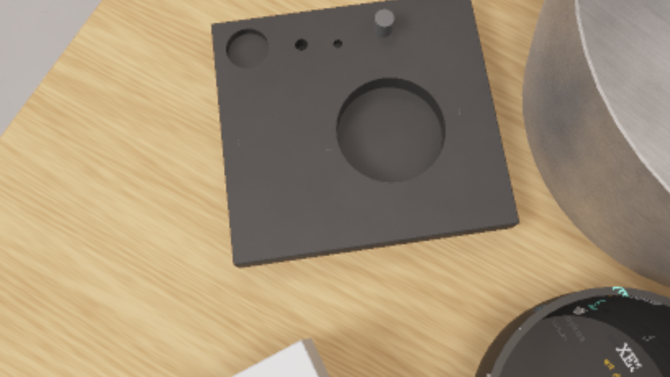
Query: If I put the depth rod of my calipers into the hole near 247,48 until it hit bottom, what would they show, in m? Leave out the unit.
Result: 0.006
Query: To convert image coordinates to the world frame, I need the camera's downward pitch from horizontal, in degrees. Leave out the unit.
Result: 78
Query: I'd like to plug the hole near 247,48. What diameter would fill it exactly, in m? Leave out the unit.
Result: 0.021
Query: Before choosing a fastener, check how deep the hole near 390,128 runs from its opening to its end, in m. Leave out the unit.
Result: 0.013
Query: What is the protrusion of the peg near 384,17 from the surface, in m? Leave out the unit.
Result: 0.012
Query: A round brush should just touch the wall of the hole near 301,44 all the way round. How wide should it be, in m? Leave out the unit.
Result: 0.006
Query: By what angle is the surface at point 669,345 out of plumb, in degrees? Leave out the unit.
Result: 9
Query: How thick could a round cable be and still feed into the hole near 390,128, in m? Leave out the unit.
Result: 0.052
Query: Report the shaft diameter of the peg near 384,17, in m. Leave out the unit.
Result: 0.009
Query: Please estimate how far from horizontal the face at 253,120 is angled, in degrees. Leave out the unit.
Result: 0
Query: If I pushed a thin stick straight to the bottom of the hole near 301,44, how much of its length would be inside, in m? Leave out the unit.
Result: 0.008
